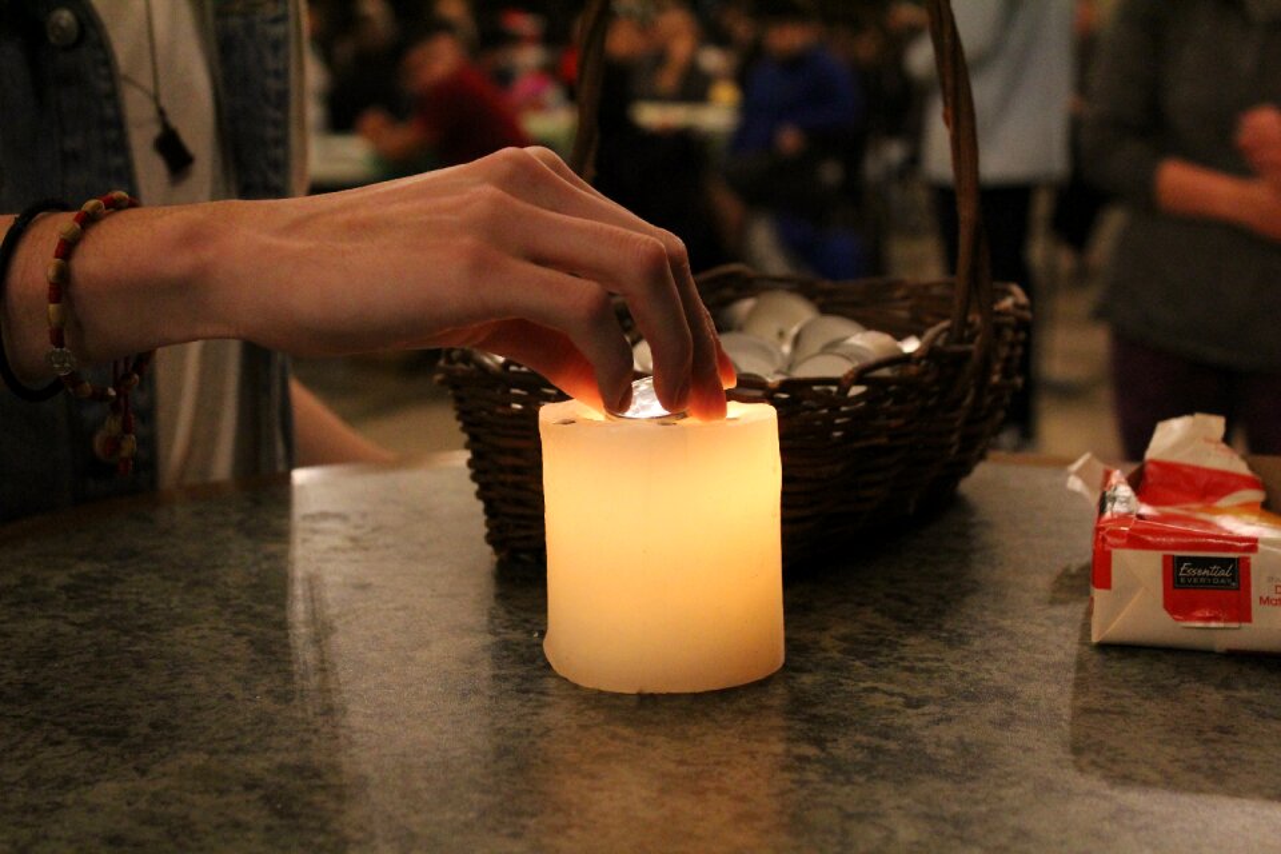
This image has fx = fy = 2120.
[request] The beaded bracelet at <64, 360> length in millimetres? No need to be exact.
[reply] 85 mm
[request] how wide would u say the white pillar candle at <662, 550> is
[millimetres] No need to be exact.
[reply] 80 mm
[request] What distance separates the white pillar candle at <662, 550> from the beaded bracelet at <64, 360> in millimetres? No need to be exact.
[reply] 194 mm
